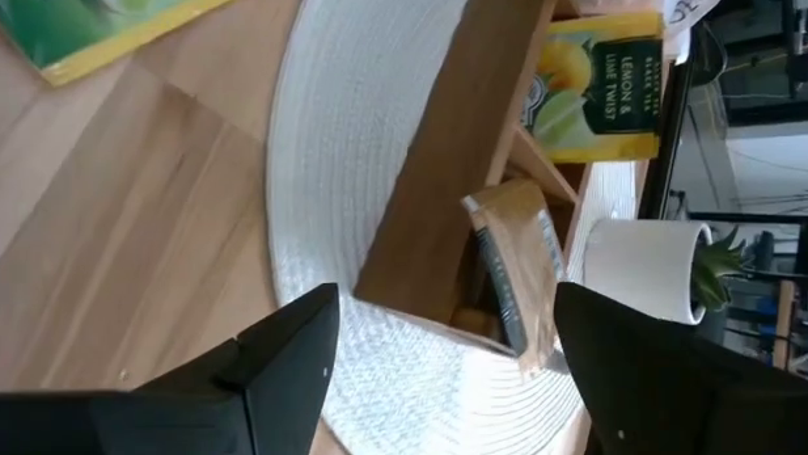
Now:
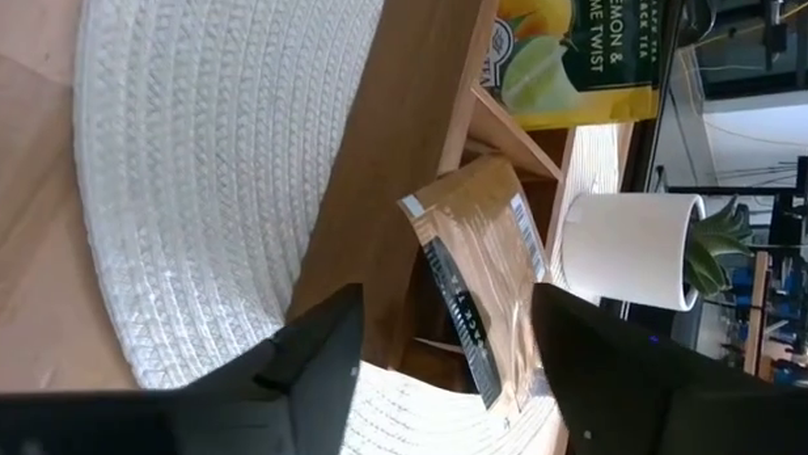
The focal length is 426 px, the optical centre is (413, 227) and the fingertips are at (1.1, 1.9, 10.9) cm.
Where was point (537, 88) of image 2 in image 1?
[561, 130]
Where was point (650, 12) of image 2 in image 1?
[653, 76]
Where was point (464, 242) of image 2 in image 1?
[505, 235]
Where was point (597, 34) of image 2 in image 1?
[611, 91]
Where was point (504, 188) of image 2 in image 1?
[534, 203]
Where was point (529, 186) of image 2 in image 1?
[553, 207]
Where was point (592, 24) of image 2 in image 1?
[607, 83]
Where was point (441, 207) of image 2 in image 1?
[489, 207]
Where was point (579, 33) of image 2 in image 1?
[597, 89]
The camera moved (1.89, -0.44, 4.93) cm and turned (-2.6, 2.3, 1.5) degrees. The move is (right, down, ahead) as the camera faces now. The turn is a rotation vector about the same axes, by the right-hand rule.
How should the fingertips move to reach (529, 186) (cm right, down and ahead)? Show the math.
Same point in image 1: (553, 207)
Lens distortion: small
With the camera's turn undone = (553, 207) rotated by (2.6, -2.3, -1.5) degrees = (534, 185)
Shift in x = 534 - 529 = 5 px, too small to triangulate
Depth ≈ 17.1 cm
Right of the camera = (x - centre x) * depth / focal length = (529 - 413) * 17.1 / 426 = 4.7 cm
Down from the camera = (y - centre y) * depth / focal length = (186 - 227) * 17.1 / 426 = -1.6 cm
From the fingertips = (right, down, depth) - fingertips = (4.7, -1.6, 17.1) - (1.1, 1.9, 10.9) = (3.6, -3.5, 6.2) cm
Would closing now pinch that exact spot? no
